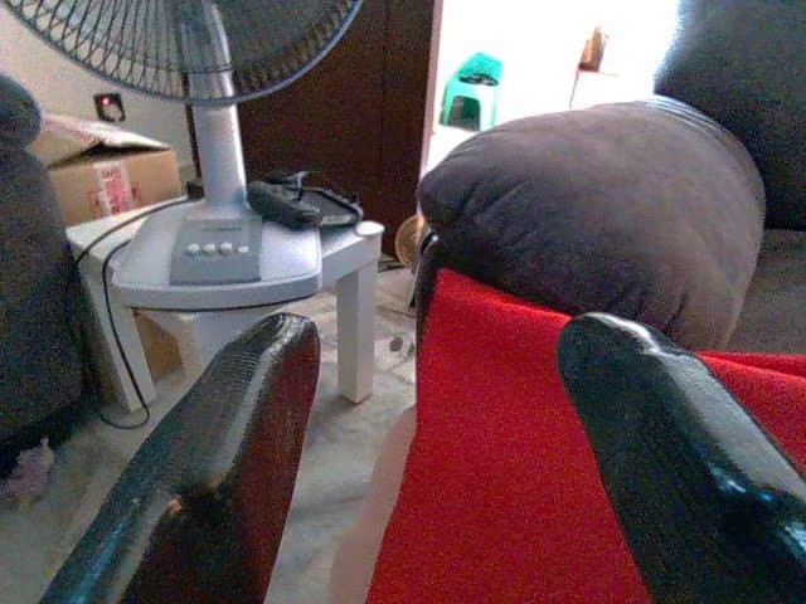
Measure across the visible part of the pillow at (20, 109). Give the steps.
Physical size: about 7.4 cm
Edges: (20, 86), (20, 147)
Size in the image = 147 - 86 = 61 px
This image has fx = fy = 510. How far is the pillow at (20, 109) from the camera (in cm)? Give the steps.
Depth = focal length * physical size / size in the image = 510 * 7.4 / 61 = 61.9 cm
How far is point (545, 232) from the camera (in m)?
0.372
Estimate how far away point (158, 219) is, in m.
0.683
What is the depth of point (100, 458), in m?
0.805
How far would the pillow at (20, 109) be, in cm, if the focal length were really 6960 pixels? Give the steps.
Depth = focal length * physical size / size in the image = 6960 * 7.4 / 61 = 844.3 cm
